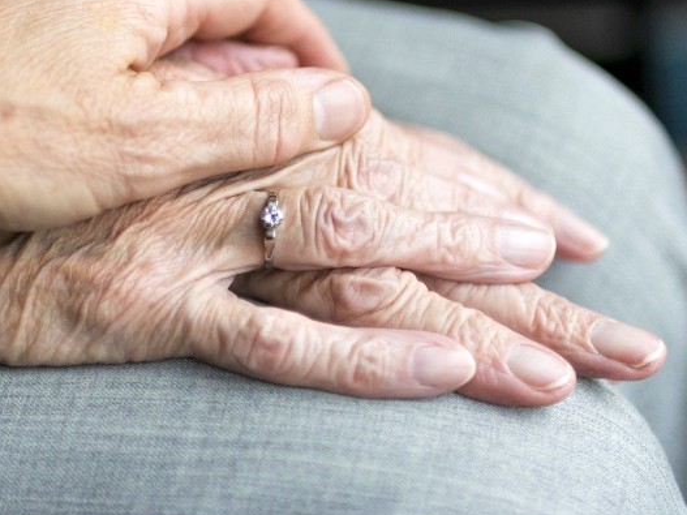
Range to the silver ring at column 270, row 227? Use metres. 0.355 m
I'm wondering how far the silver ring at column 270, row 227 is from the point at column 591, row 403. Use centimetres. 7.6 cm
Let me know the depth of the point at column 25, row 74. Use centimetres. 34.2 cm
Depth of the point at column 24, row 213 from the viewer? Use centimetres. 34.5 cm
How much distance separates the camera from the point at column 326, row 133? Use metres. 0.367 m
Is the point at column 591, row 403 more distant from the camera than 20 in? no
